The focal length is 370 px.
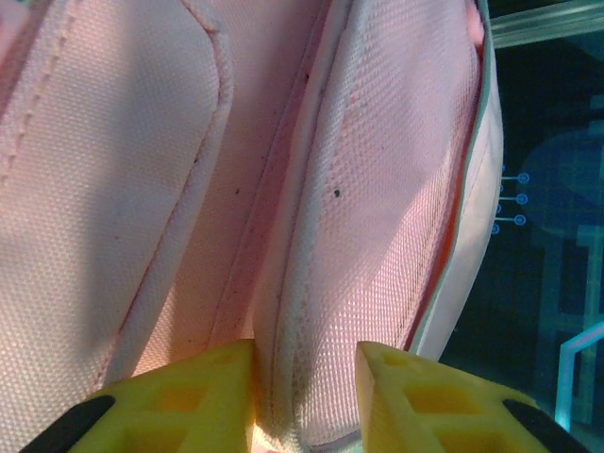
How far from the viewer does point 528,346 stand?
591 mm

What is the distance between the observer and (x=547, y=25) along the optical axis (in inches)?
24.60

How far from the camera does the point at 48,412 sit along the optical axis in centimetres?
7.0

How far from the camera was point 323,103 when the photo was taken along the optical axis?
84mm

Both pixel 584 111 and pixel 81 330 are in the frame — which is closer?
pixel 81 330

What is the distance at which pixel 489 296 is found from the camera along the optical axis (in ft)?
2.071

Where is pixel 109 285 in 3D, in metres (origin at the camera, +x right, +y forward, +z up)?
(-0.041, 0.077, -0.013)

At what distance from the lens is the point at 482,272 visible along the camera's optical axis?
64.4cm

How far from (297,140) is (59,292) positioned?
0.191 ft

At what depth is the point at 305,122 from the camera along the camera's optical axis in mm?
85

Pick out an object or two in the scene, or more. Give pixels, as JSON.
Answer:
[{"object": "pink mesh backpack", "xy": [377, 170]}]

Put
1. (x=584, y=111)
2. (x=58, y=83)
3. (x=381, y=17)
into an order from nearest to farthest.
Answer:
1. (x=58, y=83)
2. (x=381, y=17)
3. (x=584, y=111)

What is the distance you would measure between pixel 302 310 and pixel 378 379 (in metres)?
0.022

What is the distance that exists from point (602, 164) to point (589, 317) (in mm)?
241

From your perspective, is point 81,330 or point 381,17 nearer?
point 81,330

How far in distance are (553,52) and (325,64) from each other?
0.748m

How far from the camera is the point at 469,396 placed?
6.4 centimetres

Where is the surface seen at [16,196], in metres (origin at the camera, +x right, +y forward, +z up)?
(-0.051, 0.065, 0.005)
